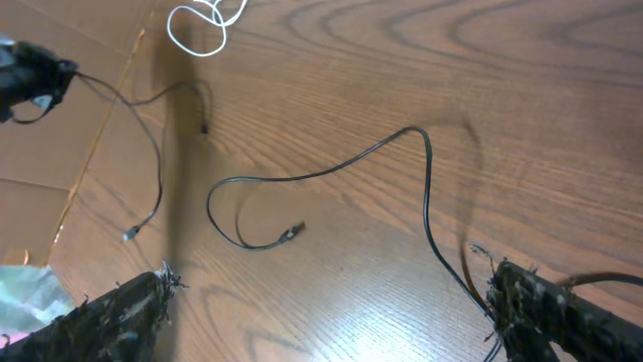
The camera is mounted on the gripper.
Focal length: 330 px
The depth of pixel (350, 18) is 48.0 cm.
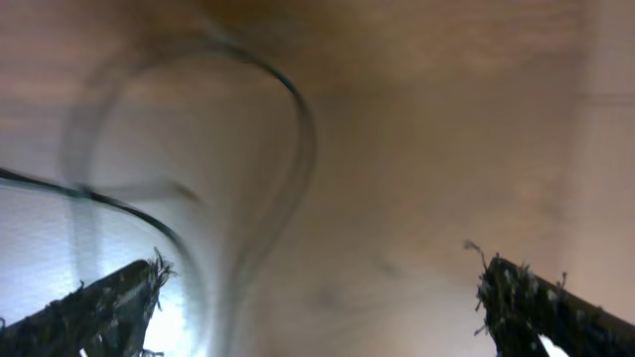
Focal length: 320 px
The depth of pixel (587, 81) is 47.4 cm.
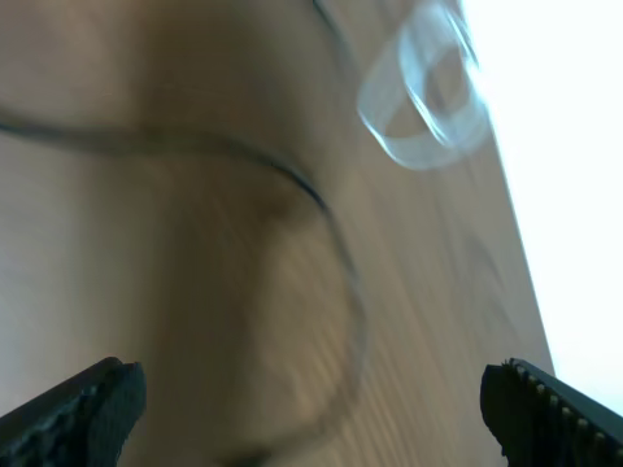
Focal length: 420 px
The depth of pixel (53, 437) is 7.0 cm.
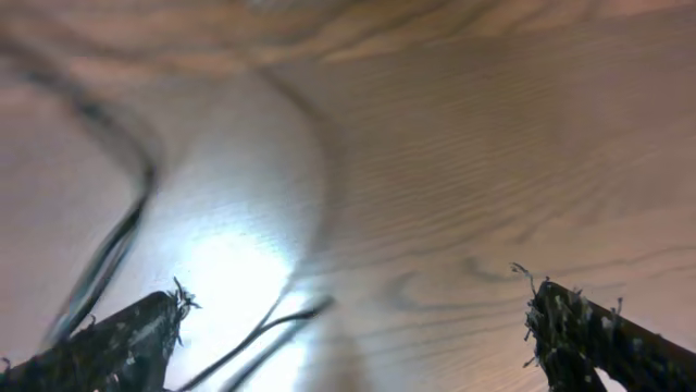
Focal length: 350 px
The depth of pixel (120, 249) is 25.4 cm.
